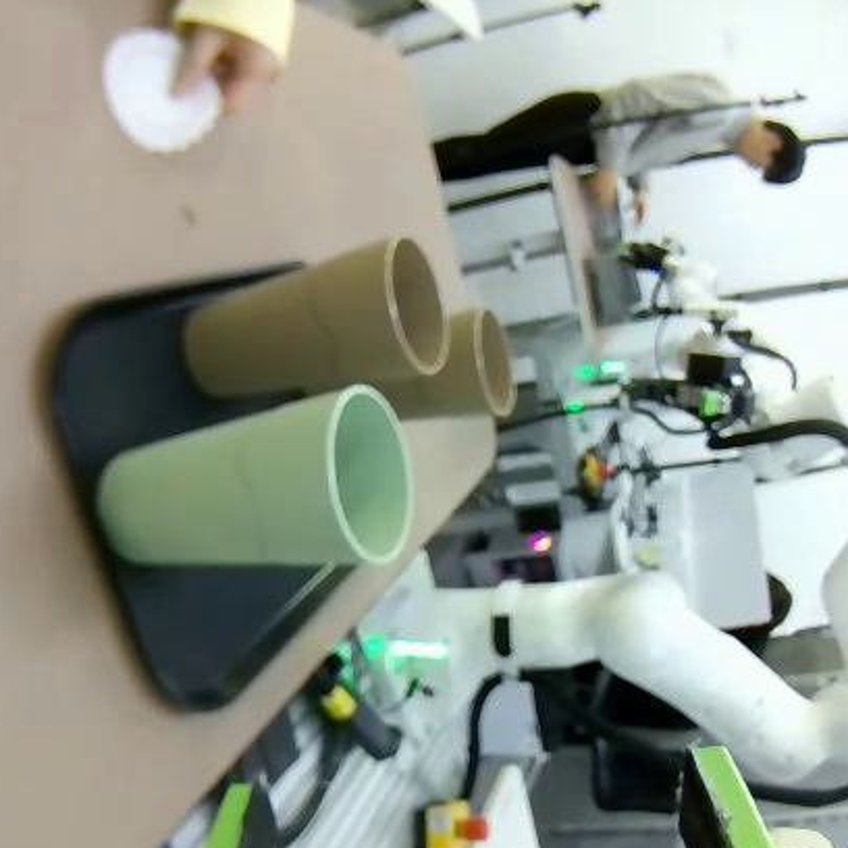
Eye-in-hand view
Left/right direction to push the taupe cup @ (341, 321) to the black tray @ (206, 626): left.
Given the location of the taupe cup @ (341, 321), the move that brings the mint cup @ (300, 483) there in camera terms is 0.01 metres to the right, 0.09 metres up and 0.09 metres forward.
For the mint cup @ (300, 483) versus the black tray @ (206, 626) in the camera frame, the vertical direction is up.
